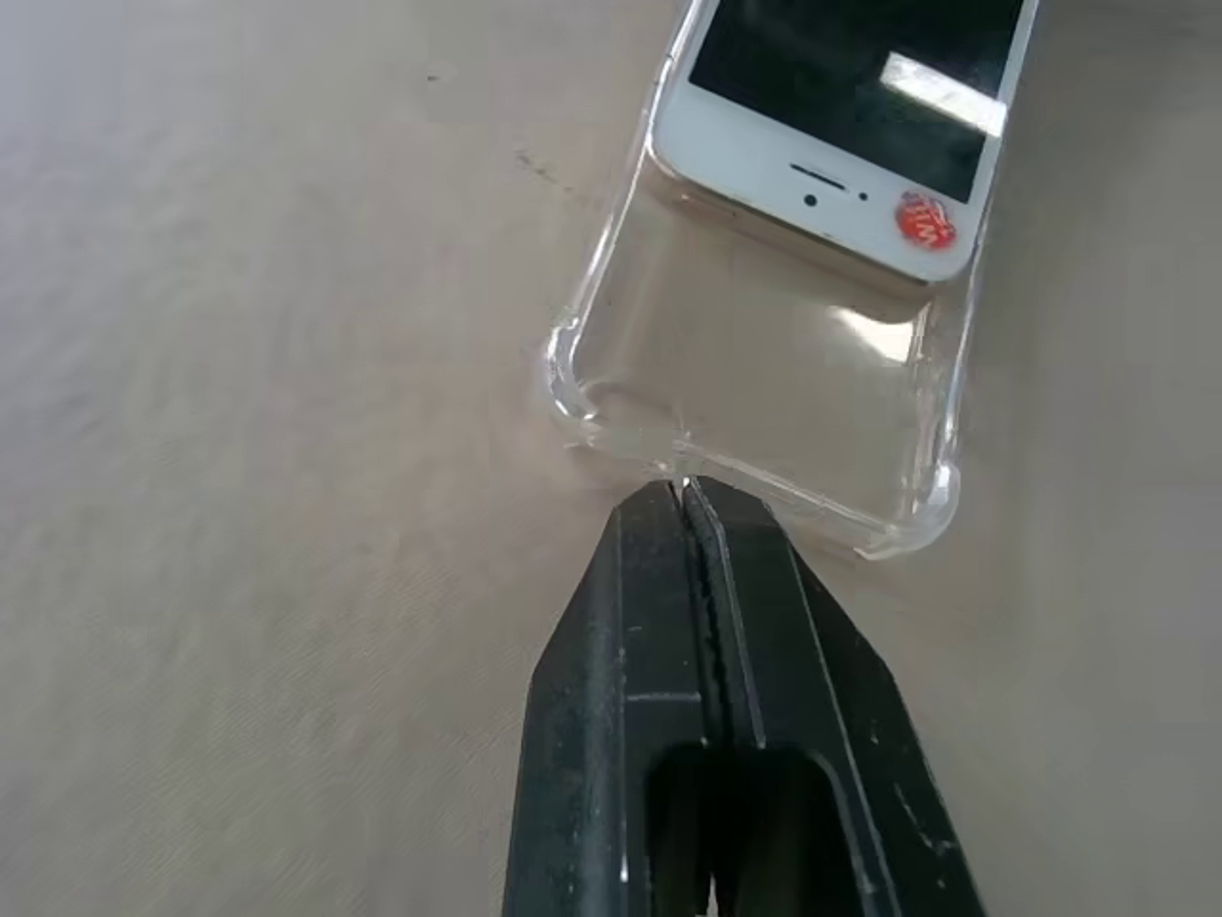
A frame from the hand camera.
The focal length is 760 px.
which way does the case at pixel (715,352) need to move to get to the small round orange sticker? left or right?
Right.
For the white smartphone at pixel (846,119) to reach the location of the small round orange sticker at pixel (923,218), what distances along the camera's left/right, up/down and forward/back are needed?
0.011 m to the right, then 0.018 m down, then 0.004 m back.
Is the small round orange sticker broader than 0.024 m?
No.
